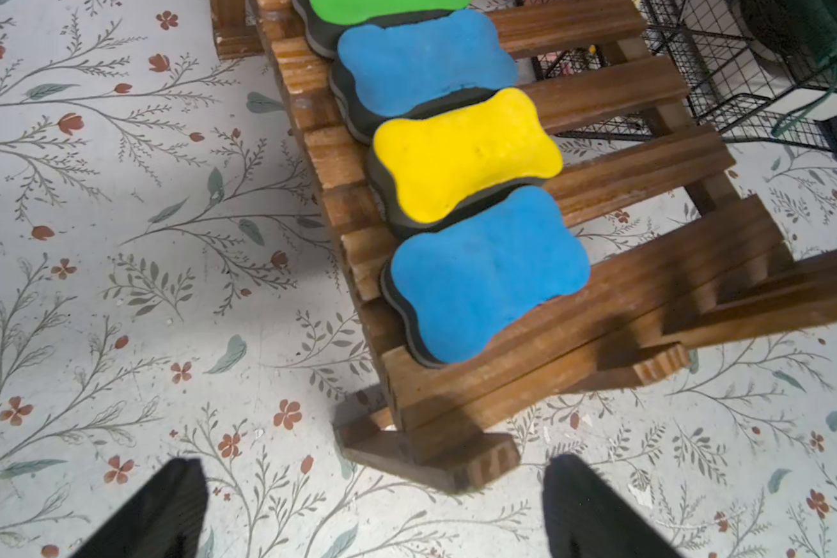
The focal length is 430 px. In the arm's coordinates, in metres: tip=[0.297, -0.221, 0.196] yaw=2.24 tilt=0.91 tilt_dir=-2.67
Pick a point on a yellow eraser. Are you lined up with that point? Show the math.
Yellow eraser: at (451, 156)
Spot straight below the gripper: (294, 452)
Gap right in the picture ≈ 0.032 m
Gap up in the picture ≈ 0.091 m
Picture right, in the arm's axes = (cos(yaw), sin(yaw)) = (cos(2.24), sin(2.24)) = (-0.620, 0.784)
Picture up, in the arm's axes = (-sin(yaw), cos(yaw)) = (-0.784, -0.620)
Move = gap right · picture right + gap up · picture up = 0.032 · (-0.620, 0.784) + 0.091 · (-0.784, -0.620) = (-0.091, -0.031) m
Goal = tip + move = (0.297, -0.221) + (-0.091, -0.031) = (0.206, -0.252) m
Distance to move = √((-0.091)² + (-0.031)²) = 0.096 m
Lined up (within 0.02 m)? 0.096 ≥ 0.02, so no
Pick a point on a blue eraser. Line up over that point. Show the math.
Blue eraser: at (468, 275)
Spot straight below the gripper: (294, 452)
Gap right in the picture ≈ 0.035 m
Gap up in the picture ≈ 0.051 m
Picture right, in the arm's axes = (cos(yaw), sin(yaw)) = (cos(2.24), sin(2.24)) = (-0.620, 0.784)
Picture up, in the arm's axes = (-sin(yaw), cos(yaw)) = (-0.784, -0.620)
Move = gap right · picture right + gap up · picture up = 0.035 · (-0.620, 0.784) + 0.051 · (-0.784, -0.620) = (-0.062, -0.004) m
Goal = tip + move = (0.297, -0.221) + (-0.062, -0.004) = (0.235, -0.225) m
Distance to move = √((-0.062)² + (-0.004)²) = 0.062 m
Lined up before the move (within 0.02 m)? 0.062 ≥ 0.02, so no
